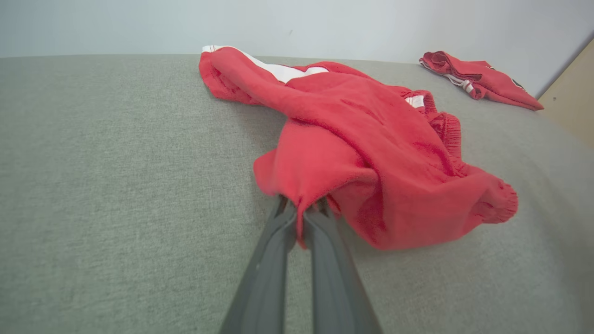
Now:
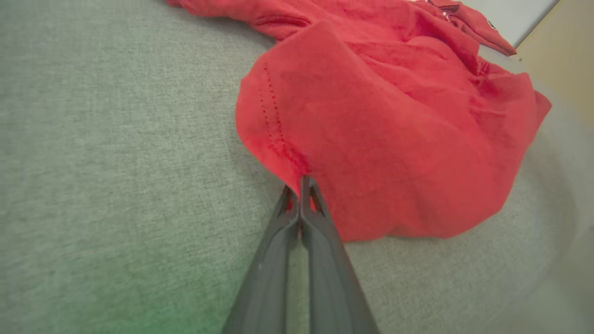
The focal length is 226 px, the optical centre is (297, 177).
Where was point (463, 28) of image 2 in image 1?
[486, 95]
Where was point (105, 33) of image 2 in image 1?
[208, 141]
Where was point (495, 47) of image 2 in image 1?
[521, 104]
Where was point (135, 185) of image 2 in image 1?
[242, 265]
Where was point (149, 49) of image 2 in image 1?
[239, 153]
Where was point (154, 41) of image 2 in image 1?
[241, 146]
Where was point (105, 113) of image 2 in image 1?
[217, 209]
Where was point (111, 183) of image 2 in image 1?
[227, 264]
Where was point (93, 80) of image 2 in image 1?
[207, 182]
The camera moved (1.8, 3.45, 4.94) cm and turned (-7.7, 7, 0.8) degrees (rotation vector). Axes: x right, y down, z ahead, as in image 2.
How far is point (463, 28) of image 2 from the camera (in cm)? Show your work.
Match in image 1: (486, 95)
Lens distortion: too large to triangulate
Depth by eye ~ 33.9 cm
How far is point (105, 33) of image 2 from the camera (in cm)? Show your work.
Match in image 1: (208, 141)
Lens distortion: too large to triangulate
Depth by eye ~ 13.5 cm
